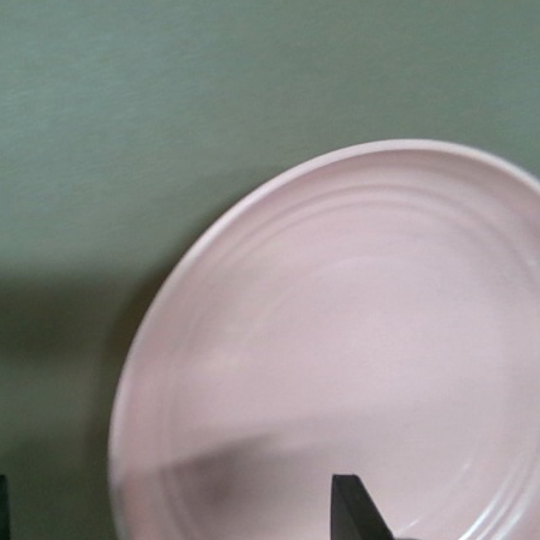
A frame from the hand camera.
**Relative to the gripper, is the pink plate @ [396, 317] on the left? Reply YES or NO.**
NO

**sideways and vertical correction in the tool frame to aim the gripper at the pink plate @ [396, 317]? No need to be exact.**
It's 0.08 m right and 0.05 m up.

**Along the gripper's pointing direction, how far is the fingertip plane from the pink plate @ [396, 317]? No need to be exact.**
I'd say 0.04 m.

